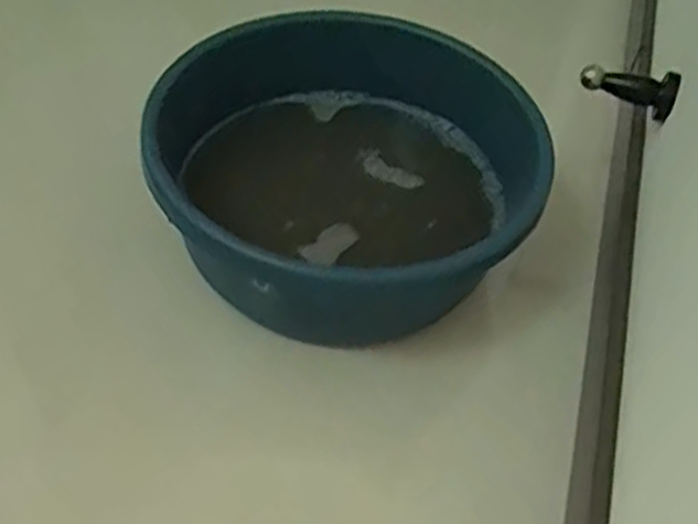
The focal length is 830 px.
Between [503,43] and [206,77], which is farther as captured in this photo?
[503,43]

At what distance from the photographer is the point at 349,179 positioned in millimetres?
734

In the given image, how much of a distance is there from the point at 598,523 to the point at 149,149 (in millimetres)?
400

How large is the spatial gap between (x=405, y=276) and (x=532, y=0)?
105.3 centimetres

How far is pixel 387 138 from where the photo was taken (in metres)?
0.768

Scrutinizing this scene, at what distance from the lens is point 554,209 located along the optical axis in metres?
1.623

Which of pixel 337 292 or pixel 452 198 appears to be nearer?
pixel 337 292

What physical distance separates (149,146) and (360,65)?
0.516 meters

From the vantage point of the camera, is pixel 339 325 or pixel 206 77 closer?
pixel 339 325

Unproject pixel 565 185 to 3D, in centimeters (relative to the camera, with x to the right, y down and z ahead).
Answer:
(42.2, -14.8, 161.5)

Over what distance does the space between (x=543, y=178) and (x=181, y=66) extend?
0.323 meters

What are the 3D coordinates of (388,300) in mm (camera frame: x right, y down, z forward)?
(29, 28, 595)

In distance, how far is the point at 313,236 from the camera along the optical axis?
0.689 meters

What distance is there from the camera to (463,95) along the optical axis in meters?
1.126

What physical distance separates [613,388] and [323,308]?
0.212m

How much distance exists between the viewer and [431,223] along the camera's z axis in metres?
0.698

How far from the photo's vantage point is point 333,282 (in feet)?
1.881

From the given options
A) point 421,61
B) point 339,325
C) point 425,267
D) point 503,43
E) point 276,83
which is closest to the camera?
point 425,267

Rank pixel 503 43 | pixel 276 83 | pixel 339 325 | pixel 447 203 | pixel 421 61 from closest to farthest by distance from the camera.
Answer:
pixel 339 325, pixel 447 203, pixel 276 83, pixel 421 61, pixel 503 43

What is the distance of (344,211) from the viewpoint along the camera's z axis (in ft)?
2.330

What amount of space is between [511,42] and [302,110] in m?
0.822

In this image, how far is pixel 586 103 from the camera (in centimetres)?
154.5

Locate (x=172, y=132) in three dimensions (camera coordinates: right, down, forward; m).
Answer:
(-0.157, -0.115, 0.737)
